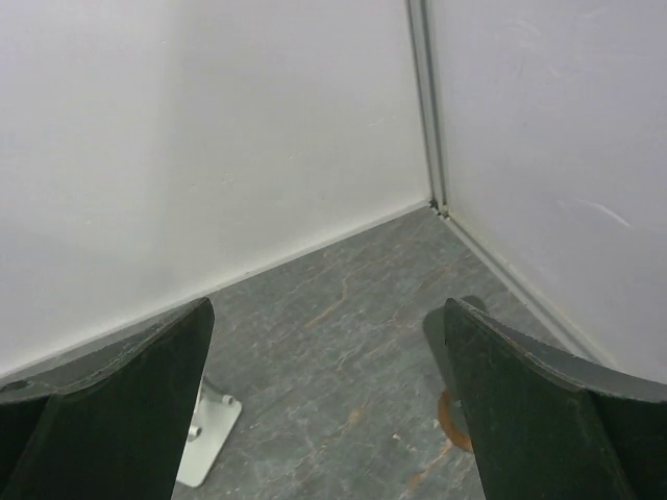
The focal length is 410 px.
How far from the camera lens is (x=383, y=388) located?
20.19 inches

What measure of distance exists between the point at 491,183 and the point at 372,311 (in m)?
0.259

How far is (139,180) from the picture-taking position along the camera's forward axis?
631 millimetres

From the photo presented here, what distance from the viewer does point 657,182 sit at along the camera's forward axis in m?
0.342

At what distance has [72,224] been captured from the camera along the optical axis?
0.639 m

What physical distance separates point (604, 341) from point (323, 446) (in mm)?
355

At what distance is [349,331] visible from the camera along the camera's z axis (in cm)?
59.4

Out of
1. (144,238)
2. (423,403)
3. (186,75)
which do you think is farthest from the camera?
(144,238)

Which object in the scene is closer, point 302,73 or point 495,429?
point 495,429

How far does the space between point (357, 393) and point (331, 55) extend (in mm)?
483

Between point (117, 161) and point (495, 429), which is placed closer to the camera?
point (495, 429)

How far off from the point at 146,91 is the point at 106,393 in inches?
23.07

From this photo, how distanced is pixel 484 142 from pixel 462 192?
0.449 feet

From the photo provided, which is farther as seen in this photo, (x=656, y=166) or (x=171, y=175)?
(x=171, y=175)

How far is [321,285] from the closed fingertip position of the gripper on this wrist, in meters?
0.534

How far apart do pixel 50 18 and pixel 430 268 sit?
0.608 m

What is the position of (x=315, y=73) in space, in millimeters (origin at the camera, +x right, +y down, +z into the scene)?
(-25, -269, 615)

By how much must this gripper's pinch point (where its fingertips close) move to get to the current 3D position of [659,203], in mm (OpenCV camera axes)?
(284, -61, 198)

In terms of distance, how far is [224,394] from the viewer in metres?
0.565

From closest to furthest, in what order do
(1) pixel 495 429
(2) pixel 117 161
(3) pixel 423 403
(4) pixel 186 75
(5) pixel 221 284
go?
(1) pixel 495 429 → (3) pixel 423 403 → (4) pixel 186 75 → (2) pixel 117 161 → (5) pixel 221 284

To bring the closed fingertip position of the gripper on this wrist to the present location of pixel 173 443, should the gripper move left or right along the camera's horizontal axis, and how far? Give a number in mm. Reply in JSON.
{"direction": "left", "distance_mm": 42}

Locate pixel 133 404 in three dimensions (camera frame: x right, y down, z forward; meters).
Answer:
(-0.045, 0.035, 0.091)

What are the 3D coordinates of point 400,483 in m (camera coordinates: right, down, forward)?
(0.073, 0.245, 0.425)

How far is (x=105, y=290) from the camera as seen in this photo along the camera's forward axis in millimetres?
721

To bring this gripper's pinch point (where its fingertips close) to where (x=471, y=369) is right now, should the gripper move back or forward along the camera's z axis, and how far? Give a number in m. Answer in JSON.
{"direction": "back", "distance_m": 0.030}

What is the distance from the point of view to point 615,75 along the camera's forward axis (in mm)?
340

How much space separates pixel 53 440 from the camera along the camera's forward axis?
6.5 centimetres
